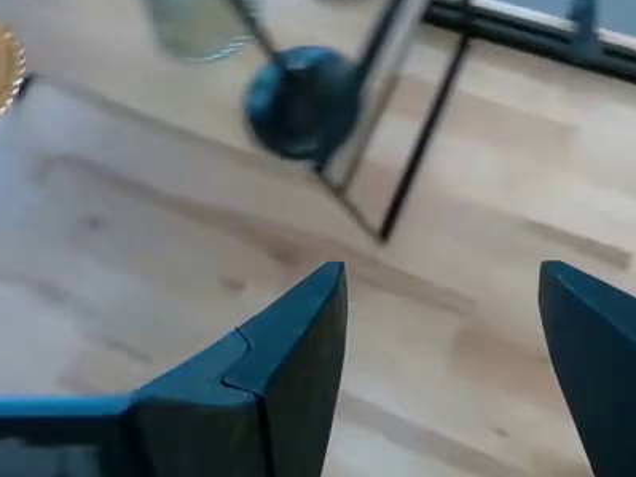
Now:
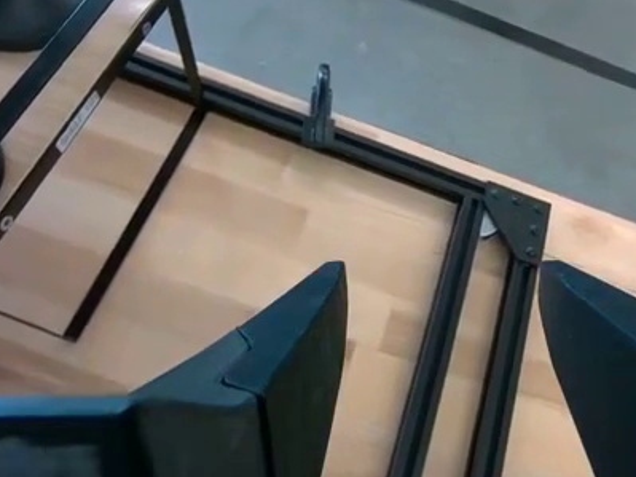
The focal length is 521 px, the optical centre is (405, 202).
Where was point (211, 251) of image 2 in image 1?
[488, 167]
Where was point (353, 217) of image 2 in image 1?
[622, 133]
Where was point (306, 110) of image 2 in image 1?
[571, 27]
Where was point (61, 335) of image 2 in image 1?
[377, 239]
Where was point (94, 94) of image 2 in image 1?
[417, 25]
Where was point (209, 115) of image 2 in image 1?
[473, 41]
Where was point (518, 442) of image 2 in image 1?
out of view
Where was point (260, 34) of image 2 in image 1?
out of view
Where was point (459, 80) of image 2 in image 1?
out of view
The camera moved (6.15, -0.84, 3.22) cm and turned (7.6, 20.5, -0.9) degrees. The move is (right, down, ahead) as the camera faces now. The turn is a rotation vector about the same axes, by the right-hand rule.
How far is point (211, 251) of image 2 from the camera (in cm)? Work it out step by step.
In image 1: (488, 167)
Lens distortion: small
Without the rotation = (488, 167) rotated by (-7.6, -20.5, 0.9) degrees = (299, 237)
Parallax in x = 299 - 211 = 88 px
Pixels from centre = 299 - 405 = -106 px
Depth = (focal length × move right - pixels from centre × move ahead) / parallax = (521 × 6.15 - (-106) × 3.22) / 88 = (3204.15 - (-341.32)) / 88 = 3545.47 / 88 = 40.3 cm
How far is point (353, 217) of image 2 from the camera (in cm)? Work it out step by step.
In image 1: (622, 133)
Lens distortion: small
Without the rotation = (622, 133) rotated by (-7.6, -20.5, 0.9) degrees = (424, 208)
Parallax in x = 424 - 353 = 71 px
Pixels from centre = 424 - 405 = 19 px
Depth = (focal length × move right - pixels from centre × move ahead) / parallax = (521 × 6.15 - 19 × 3.22) / 71 = (3204.15 - 61.18) / 71 = 3142.97 / 71 = 44.3 cm
